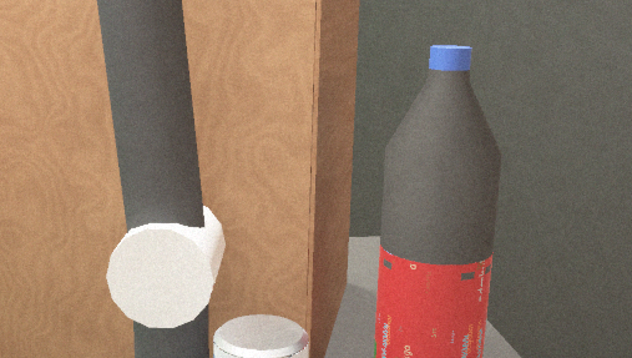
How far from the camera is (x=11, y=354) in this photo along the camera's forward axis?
695 mm

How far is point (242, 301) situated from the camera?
649 mm

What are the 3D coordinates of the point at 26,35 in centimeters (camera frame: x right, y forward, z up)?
(-23.3, 62.2, 11.5)

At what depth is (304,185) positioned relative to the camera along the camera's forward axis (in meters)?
0.62

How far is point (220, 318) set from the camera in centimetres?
65.5

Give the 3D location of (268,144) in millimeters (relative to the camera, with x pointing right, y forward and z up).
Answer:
(-37, 614, 27)

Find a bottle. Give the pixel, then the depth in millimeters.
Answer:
(435,261), 586 millimeters

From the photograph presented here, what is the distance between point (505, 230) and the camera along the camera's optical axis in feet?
9.03

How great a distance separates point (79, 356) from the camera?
26.95 inches

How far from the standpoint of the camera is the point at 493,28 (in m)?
2.65

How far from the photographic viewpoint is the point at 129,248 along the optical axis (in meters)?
0.54

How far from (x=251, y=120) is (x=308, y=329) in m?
0.18
